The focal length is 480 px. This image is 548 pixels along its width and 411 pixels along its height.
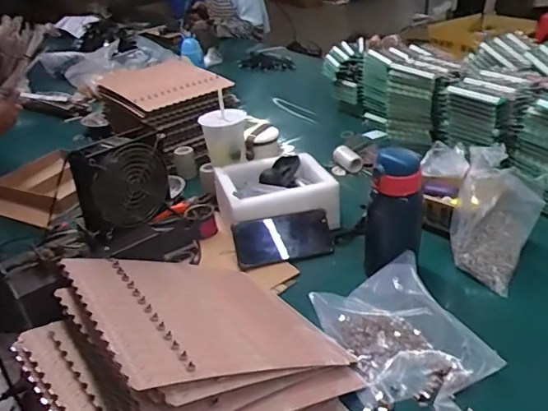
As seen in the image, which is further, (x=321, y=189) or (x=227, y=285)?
(x=321, y=189)

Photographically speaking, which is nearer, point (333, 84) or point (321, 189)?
point (321, 189)

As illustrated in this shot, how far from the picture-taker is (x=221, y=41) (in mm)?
2292

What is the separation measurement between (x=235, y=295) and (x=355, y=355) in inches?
7.98

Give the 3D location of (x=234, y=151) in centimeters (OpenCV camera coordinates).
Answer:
(-7.9, -10.7, 95.6)

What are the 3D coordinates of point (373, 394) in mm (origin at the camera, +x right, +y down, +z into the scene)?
(118, 226, 576)

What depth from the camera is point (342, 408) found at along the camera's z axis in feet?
1.834

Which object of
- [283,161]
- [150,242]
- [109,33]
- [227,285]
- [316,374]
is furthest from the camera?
[109,33]

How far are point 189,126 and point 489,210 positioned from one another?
68.6 cm

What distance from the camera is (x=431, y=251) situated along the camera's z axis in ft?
2.558

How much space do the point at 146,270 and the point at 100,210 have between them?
0.101m

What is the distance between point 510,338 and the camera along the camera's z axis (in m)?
0.897

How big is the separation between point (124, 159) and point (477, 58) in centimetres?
81.5

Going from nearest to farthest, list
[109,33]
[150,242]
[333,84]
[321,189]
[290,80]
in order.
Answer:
[150,242]
[321,189]
[333,84]
[290,80]
[109,33]

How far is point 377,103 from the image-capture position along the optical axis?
4.179 ft

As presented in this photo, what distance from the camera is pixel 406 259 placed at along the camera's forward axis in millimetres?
696

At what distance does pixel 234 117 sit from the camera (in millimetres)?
940

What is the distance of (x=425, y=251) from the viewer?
0.780 m

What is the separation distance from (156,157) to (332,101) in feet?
2.691

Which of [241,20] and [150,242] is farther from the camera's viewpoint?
[241,20]

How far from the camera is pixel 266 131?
99.0 cm

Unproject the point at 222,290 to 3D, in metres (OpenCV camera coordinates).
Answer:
(-0.077, 0.127, 0.724)

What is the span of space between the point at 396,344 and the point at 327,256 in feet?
0.743
